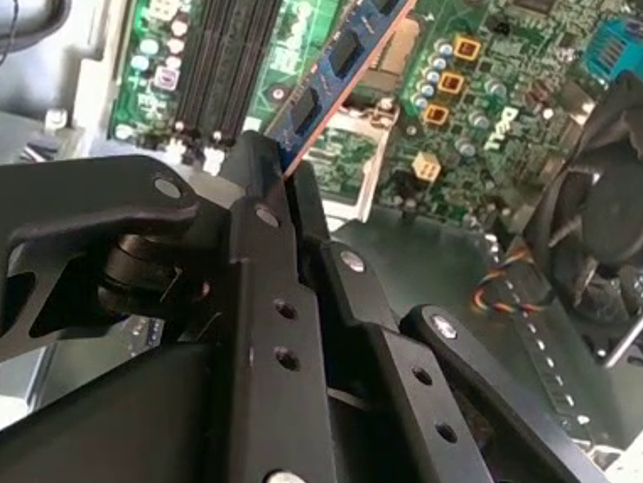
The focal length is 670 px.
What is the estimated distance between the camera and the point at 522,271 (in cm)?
36.6

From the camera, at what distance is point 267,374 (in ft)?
0.265

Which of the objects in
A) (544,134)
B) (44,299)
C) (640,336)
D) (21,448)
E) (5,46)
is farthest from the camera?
(544,134)

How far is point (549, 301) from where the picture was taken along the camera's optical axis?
353mm

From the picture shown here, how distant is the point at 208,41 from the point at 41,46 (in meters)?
0.091

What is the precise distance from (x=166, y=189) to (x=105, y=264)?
1.6cm

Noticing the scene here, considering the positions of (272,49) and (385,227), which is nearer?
(272,49)

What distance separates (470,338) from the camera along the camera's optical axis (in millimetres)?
120

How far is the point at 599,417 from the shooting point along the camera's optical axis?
0.305 meters

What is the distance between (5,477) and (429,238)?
13.80 inches

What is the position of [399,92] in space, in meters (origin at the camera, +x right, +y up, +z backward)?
(0.040, 0.078, -0.348)

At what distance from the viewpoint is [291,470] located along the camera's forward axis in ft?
0.228

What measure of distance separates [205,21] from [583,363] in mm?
238

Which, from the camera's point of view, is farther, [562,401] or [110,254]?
[562,401]

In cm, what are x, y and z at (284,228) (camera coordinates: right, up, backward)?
(-0.7, 0.2, -11.8)

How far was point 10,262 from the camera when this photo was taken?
3.19 inches

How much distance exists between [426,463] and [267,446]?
1.9 centimetres

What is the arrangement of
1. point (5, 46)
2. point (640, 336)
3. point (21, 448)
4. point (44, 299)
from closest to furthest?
1. point (21, 448)
2. point (44, 299)
3. point (640, 336)
4. point (5, 46)

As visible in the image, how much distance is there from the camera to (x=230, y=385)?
0.256 feet

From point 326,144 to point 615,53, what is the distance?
14.6cm

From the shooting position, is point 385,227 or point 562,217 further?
point 385,227

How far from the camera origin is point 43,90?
34.0cm

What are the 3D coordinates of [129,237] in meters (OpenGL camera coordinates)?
(-0.030, 0.001, -0.100)
